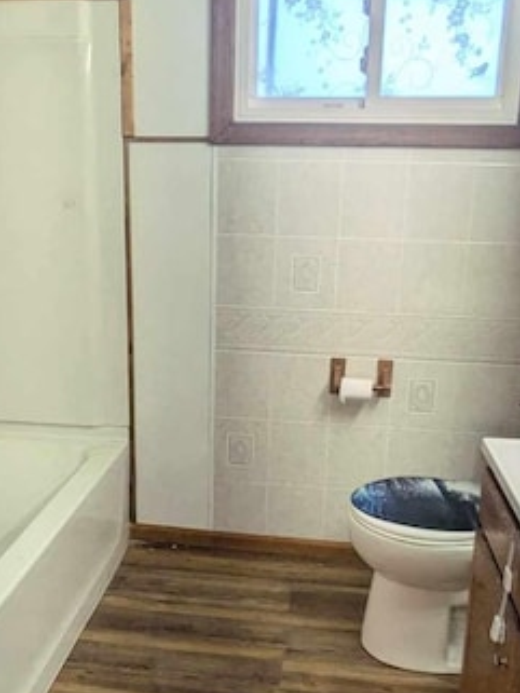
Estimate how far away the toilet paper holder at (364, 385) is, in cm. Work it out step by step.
Opposite edges: (327, 380), (393, 380)
Actual size ≈ 23.2 cm
Size in pixels = 393 − 327 = 66 px
Focal length ≈ 700 px
Depth = focal length × actual size / size in pixels = 700 × 23.2 / 66 = 246.1 cm
